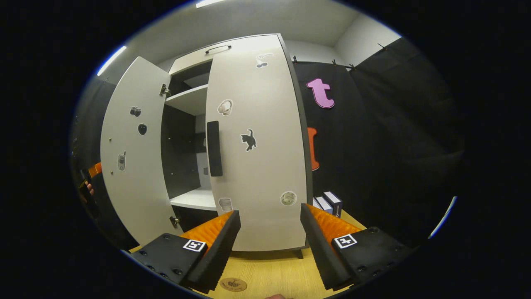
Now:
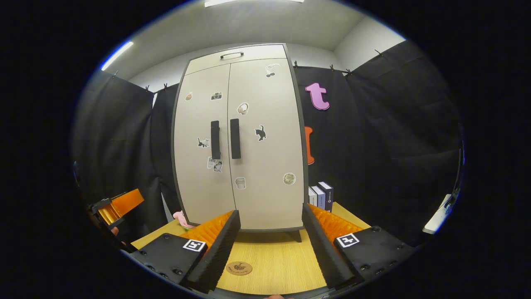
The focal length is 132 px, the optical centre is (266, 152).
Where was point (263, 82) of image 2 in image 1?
[253, 75]
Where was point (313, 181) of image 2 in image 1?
[318, 191]
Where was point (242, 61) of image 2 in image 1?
[229, 53]
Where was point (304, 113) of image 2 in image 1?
[307, 112]
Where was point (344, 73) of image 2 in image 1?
[348, 68]
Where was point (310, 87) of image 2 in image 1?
[311, 83]
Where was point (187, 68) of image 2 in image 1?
[171, 67]
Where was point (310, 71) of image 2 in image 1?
[311, 66]
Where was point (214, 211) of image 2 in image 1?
hidden
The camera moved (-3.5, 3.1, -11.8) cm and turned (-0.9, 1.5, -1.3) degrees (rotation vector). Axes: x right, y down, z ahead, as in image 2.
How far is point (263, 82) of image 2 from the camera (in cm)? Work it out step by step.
In image 1: (253, 75)
Lens distortion: too large to triangulate
Depth ≈ 46.1 cm
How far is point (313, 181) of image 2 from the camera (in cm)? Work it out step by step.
In image 1: (318, 191)
Lens distortion: too large to triangulate
Depth ≈ 97.9 cm
